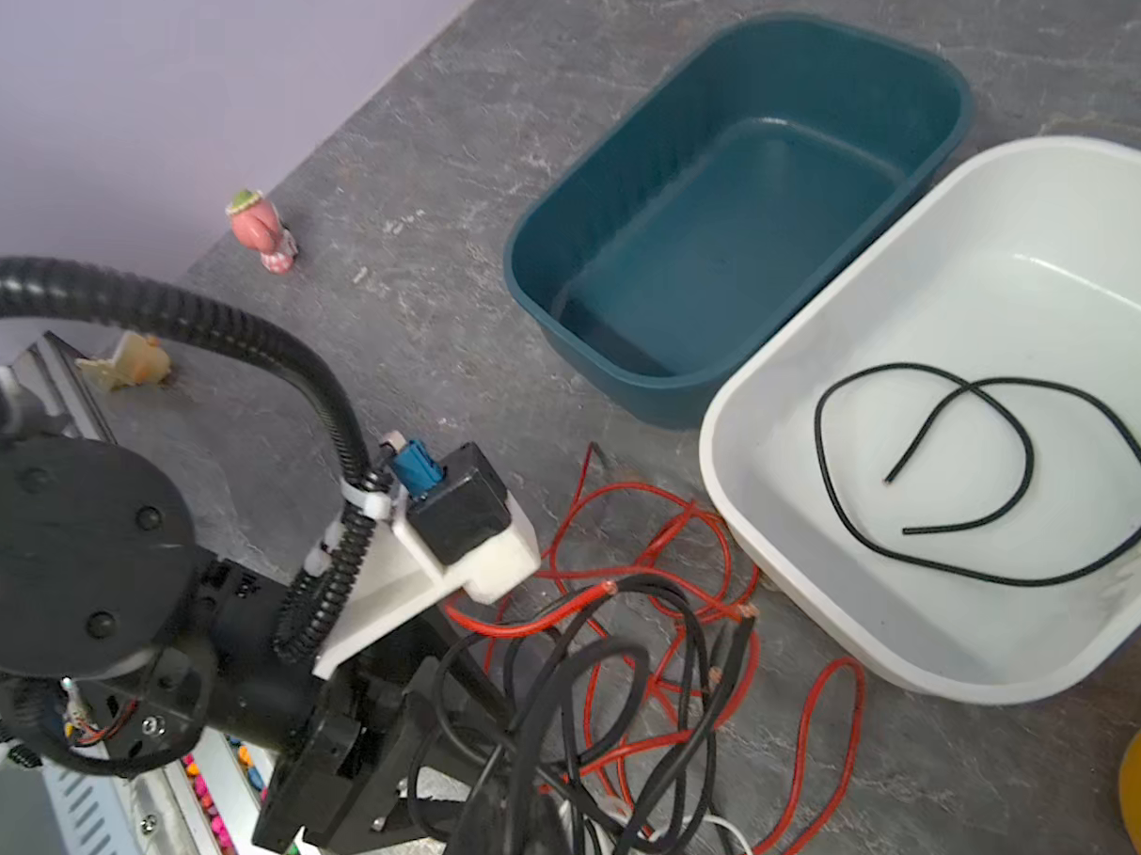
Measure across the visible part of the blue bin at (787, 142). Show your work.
Actual size ≈ 25.1 cm
Edges: (570, 362), (882, 37)
Size in the image = √((882 − 570)² + (362 − 37)²) = 451 px
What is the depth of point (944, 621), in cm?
28.8
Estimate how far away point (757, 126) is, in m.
0.433
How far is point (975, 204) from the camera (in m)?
0.321
